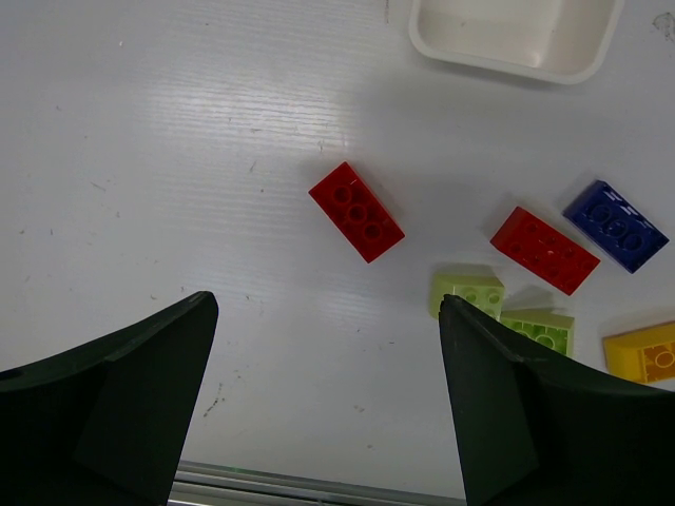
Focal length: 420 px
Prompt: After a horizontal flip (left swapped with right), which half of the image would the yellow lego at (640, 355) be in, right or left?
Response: Left.

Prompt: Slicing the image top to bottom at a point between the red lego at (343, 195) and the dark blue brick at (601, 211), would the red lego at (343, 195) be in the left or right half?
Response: Left.

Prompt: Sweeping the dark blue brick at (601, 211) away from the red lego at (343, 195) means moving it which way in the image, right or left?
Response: Right.

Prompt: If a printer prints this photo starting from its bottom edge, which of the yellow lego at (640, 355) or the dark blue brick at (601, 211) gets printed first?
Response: The yellow lego.

